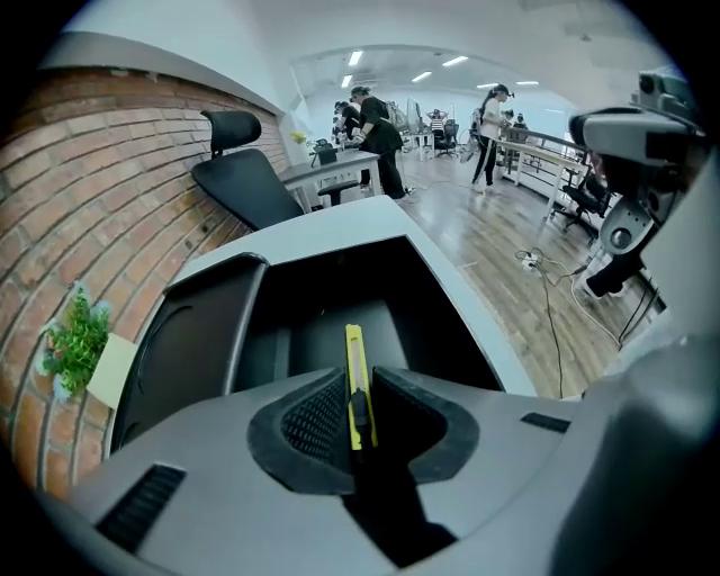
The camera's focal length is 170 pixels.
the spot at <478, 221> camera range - 163 centimeters
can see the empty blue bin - N
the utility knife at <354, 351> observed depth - 12 centimeters
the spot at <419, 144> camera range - 368 centimeters
